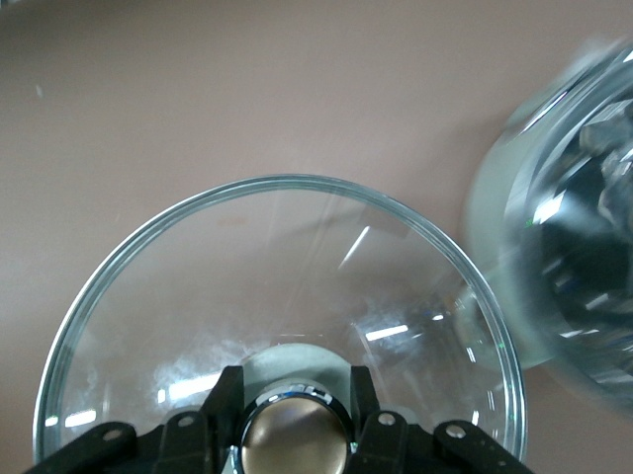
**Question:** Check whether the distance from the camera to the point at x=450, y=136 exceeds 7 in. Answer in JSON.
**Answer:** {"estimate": true}

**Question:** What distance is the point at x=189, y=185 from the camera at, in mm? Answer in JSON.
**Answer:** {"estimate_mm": 397}

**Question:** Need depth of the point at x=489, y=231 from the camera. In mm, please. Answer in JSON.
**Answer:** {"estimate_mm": 288}

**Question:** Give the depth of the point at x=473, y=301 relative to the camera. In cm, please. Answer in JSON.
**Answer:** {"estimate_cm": 21.2}

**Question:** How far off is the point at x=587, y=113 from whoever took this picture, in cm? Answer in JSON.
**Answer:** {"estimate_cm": 22.0}

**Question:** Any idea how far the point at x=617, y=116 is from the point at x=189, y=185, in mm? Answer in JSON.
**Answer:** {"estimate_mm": 356}

